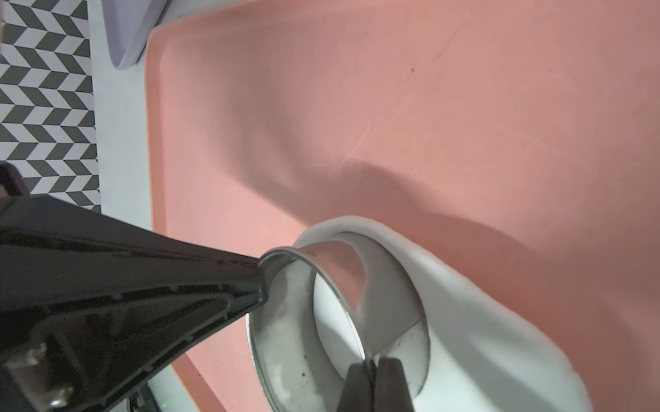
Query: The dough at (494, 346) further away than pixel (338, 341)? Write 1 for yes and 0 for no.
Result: 0
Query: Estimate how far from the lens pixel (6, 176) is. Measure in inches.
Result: 5.1 inches.
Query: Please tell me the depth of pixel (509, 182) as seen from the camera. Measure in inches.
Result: 3.6 inches.
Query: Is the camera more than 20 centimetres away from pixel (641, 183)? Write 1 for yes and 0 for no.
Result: 0
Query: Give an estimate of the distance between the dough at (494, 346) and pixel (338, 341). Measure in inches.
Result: 2.5 inches.
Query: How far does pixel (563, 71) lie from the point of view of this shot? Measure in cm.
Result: 7.8 centimetres.
